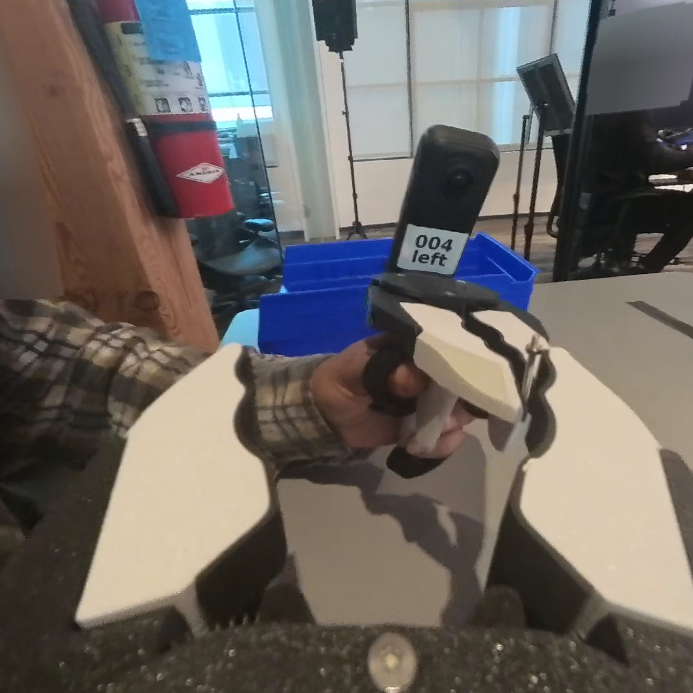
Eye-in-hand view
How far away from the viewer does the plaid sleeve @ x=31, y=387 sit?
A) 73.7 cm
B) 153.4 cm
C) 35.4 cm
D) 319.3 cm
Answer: C
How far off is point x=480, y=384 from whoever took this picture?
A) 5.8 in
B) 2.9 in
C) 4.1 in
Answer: A
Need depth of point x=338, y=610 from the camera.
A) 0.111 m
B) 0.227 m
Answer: B
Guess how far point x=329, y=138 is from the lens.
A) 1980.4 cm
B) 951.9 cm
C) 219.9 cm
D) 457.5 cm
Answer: D
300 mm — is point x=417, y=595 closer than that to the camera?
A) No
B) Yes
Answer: B
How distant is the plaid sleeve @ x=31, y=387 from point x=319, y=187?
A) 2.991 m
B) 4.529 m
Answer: B
